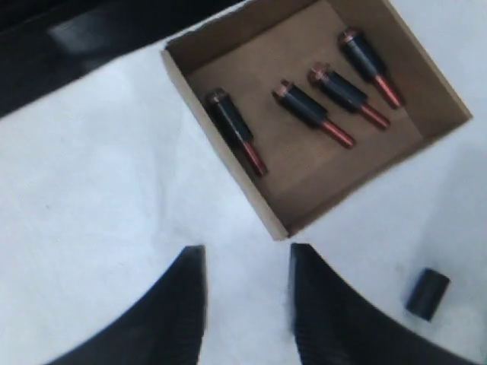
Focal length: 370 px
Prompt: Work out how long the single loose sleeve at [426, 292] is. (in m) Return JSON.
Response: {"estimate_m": 0.034}

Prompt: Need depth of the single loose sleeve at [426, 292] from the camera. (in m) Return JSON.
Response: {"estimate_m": 0.266}

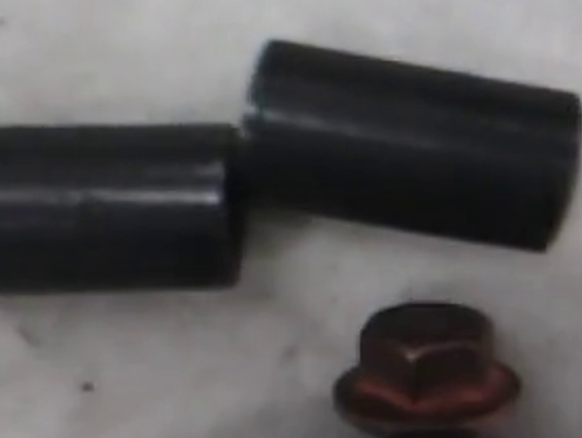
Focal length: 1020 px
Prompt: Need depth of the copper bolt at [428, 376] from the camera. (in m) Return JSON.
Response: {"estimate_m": 0.096}

